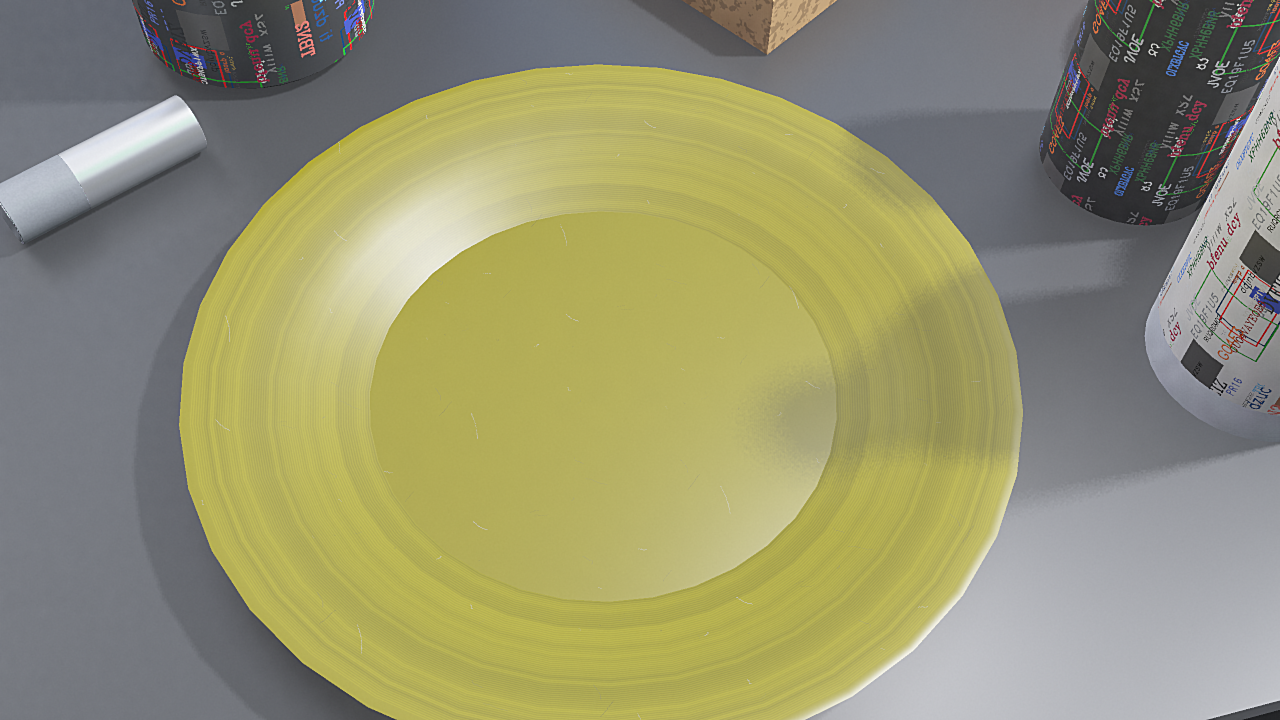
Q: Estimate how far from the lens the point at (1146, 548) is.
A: Approximately 438 mm
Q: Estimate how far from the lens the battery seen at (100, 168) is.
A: Approximately 492 mm
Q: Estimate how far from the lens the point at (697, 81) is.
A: Approximately 517 mm
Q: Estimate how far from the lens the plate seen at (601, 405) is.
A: Approximately 459 mm
